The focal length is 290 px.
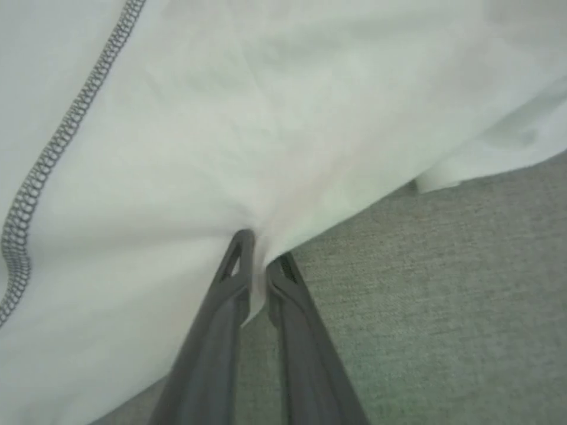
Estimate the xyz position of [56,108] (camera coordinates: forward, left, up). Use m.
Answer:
(0.115, 0.100, 0.046)

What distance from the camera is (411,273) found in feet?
0.358

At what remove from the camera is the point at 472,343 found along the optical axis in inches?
4.17

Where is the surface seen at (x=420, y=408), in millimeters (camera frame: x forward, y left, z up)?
(103, -47, -67)

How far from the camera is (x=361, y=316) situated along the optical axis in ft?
0.352

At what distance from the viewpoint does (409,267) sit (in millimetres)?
109

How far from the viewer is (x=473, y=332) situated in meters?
0.106

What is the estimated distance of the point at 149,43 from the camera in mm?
116

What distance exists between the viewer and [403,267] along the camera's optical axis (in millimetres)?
109

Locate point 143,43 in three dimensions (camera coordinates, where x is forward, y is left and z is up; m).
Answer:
(0.115, 0.059, 0.073)

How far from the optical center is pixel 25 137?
0.373 feet

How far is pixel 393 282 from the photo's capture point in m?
0.109
